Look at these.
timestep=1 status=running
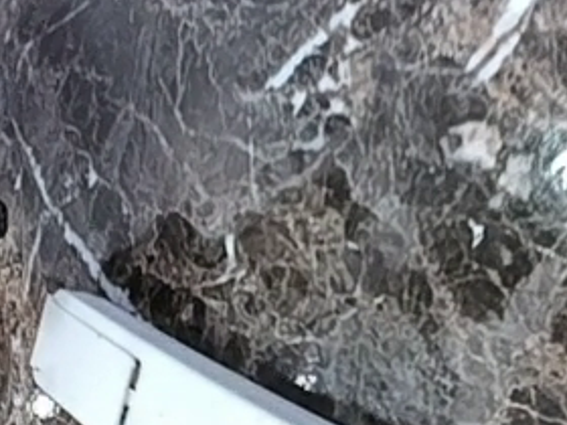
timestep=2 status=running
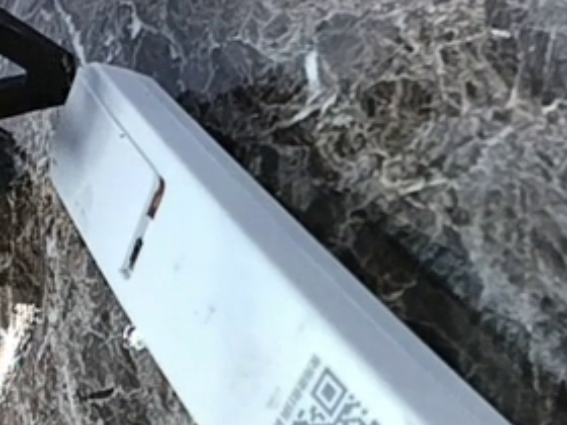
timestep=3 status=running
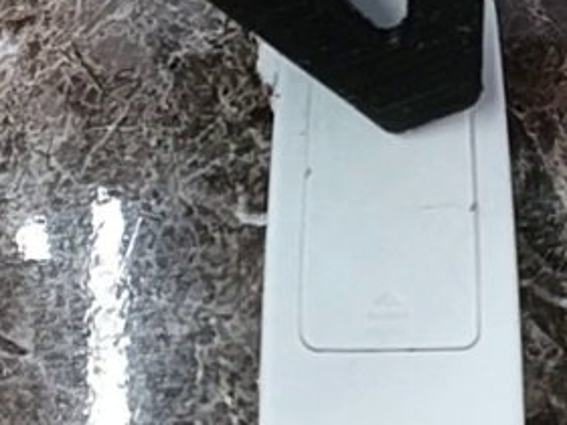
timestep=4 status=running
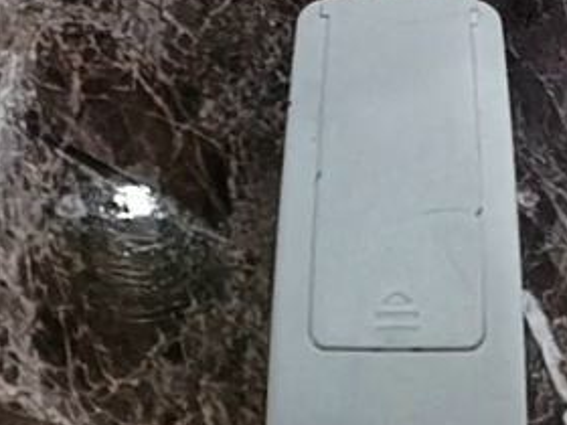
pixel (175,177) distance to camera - 0.12 m
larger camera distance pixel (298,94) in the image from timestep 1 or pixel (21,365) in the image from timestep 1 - Pixel (21,365) in the image from timestep 1
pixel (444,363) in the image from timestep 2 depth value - 0.11 m
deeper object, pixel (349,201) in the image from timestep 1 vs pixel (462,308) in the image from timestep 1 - Pixel (349,201) in the image from timestep 1
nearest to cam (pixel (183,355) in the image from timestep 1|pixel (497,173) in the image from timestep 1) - Pixel (497,173) in the image from timestep 1
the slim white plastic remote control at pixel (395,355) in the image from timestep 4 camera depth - 0.09 m
